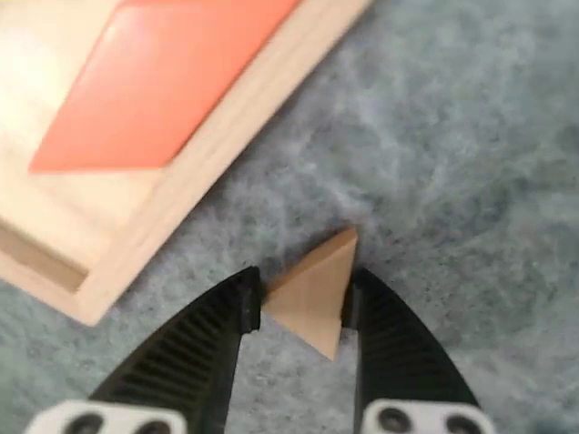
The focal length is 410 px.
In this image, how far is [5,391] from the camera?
16.9 cm

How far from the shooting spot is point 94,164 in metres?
0.099

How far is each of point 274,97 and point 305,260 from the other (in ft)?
0.153

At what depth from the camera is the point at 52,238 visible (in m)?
0.122

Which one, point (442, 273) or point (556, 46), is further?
point (442, 273)

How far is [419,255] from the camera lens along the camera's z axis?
0.370ft

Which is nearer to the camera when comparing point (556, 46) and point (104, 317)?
point (556, 46)

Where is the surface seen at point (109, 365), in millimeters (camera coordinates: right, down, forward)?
(-66, 55, 153)

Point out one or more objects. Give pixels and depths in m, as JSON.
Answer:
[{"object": "small tan triangle", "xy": [317, 266], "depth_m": 0.108}]

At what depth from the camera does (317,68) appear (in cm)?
9.0

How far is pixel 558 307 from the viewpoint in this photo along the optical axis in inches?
4.58

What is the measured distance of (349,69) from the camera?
3.52 inches

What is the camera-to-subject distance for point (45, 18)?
0.292 feet

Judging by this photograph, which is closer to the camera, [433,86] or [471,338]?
[433,86]

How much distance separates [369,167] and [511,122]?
3.3 centimetres

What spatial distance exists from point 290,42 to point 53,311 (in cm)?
12.0

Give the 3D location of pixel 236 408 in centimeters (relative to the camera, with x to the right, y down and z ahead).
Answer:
(-2.0, 7.3, 15.8)
